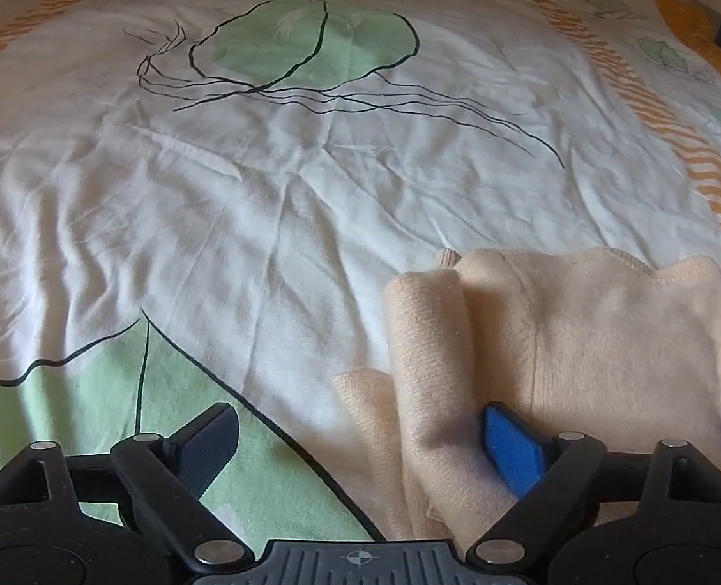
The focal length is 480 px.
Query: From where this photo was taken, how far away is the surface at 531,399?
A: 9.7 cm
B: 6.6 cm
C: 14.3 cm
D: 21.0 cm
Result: C
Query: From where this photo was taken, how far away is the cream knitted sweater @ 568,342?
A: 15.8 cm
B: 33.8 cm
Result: A
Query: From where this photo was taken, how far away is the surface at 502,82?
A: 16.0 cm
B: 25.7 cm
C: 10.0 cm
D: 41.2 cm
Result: D
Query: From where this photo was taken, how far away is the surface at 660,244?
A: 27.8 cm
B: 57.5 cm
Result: A
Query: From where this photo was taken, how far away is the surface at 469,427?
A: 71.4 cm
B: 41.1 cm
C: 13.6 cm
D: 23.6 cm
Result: C
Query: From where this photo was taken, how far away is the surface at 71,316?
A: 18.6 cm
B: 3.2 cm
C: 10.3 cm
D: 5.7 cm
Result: A
